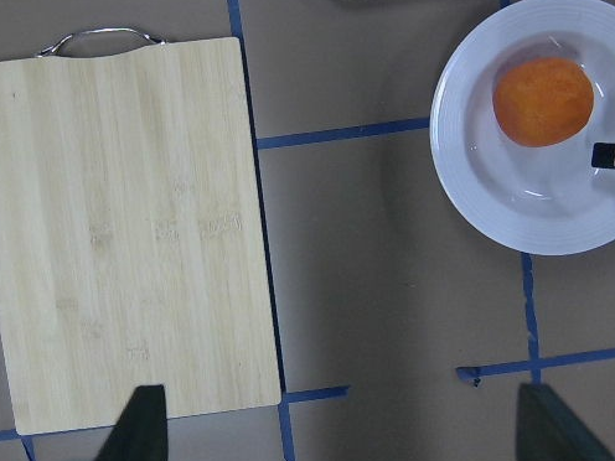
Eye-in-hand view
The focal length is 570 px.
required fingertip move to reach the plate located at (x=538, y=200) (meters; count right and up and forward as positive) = [0.21, 0.01, 0.36]
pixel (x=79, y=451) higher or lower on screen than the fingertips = lower
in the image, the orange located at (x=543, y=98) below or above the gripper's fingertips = above
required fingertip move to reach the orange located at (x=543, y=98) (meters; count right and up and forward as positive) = [0.18, 0.10, 0.31]
